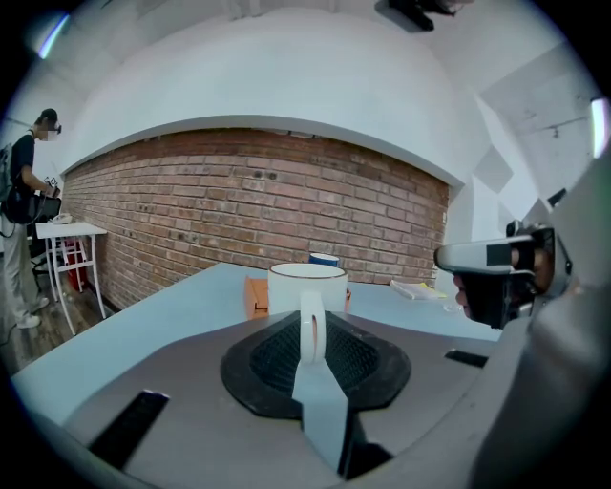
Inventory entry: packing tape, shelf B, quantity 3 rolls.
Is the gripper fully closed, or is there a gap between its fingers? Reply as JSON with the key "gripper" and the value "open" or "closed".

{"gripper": "open"}

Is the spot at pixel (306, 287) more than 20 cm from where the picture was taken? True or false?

False.

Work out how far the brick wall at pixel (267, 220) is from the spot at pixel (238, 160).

~33.3 cm.

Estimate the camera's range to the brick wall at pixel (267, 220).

~63.9 cm.

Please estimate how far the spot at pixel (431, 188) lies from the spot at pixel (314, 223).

~74.4 cm.

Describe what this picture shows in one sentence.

A wide-angle view from a gripper shows a white mug on a pale blue table in front of a brick wall, with a person in a dark cap standing beside a small white table on the left.

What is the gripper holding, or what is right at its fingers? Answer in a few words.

A white mug's handle

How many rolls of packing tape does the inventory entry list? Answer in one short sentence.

The entry lists 3 rolls of packing tape.

